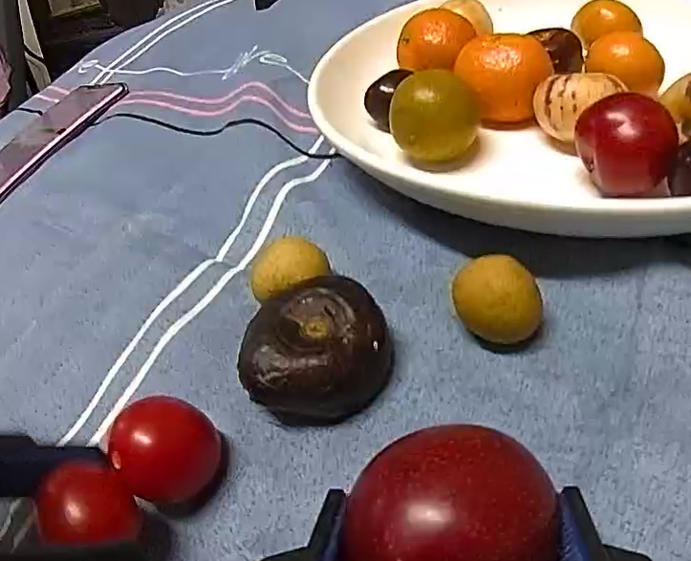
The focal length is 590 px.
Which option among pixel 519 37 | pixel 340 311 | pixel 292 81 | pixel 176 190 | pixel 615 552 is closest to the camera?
pixel 615 552

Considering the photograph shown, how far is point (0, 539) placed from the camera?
0.535 ft

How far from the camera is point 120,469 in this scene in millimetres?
143

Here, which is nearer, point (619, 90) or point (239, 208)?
point (619, 90)

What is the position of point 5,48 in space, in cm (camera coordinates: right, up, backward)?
(-117.2, 80.0, -163.1)

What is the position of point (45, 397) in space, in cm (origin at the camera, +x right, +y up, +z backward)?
(-11.9, -4.0, -20.5)

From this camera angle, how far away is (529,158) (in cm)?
23.5

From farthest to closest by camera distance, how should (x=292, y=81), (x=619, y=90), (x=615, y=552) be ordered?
(x=292, y=81) > (x=619, y=90) > (x=615, y=552)

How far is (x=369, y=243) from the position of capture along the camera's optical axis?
22.2 cm

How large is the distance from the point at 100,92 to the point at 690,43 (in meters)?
0.423

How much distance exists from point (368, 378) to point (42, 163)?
33.3cm

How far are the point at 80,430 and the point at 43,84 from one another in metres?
2.156

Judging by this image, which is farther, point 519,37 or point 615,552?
point 519,37

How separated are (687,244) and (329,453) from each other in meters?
0.140

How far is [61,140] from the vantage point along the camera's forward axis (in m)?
0.392

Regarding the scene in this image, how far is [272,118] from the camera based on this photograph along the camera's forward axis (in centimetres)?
30.4

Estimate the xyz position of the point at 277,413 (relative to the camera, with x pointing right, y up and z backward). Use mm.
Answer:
(-21, -40, -175)

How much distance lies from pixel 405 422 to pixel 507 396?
3.0 centimetres

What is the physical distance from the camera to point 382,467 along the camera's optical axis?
4.09 inches

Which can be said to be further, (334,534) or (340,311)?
(340,311)

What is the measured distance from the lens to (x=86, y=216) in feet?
0.977

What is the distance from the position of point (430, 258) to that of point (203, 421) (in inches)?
3.84

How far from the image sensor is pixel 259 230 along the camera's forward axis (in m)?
0.244
